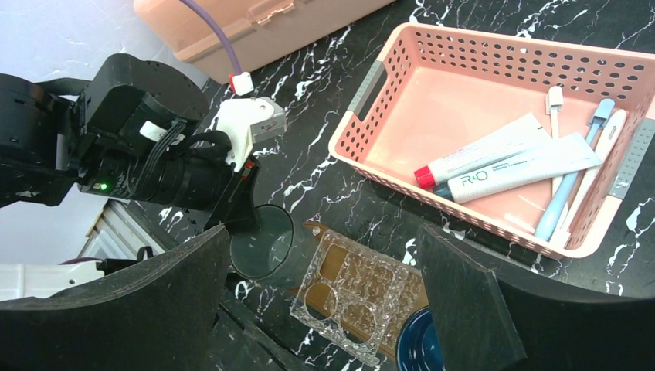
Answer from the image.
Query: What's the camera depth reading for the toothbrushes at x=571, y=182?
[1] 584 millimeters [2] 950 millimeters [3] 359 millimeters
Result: 3
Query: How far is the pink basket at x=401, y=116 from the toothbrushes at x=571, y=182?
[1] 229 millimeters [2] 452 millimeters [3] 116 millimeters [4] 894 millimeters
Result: 1
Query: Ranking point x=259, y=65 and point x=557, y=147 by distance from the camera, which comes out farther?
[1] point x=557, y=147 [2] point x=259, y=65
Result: 2
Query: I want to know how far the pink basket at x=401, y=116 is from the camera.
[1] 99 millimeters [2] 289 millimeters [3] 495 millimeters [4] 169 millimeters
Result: 3
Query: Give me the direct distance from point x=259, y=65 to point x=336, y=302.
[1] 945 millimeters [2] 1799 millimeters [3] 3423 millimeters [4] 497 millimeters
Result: 4
